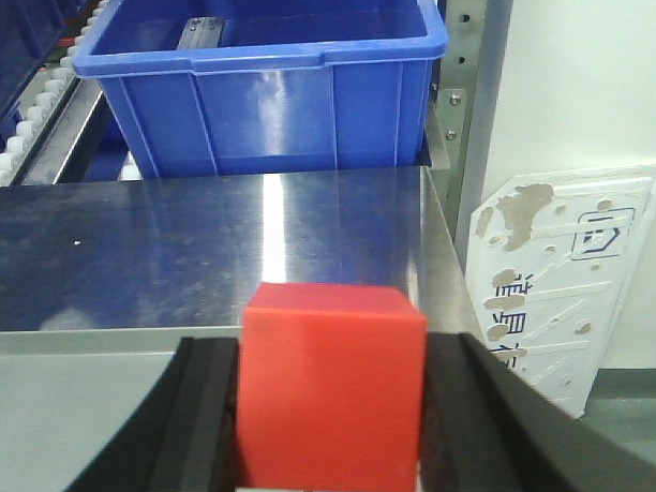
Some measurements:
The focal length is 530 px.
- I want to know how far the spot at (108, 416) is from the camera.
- About 35.3cm.
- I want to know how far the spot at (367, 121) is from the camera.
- About 55.6cm.
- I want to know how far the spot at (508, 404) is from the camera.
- About 8.2cm.
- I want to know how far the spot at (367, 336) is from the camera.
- About 9.4cm.
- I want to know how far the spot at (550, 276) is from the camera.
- About 97.3cm.
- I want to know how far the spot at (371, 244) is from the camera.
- About 48.6cm.
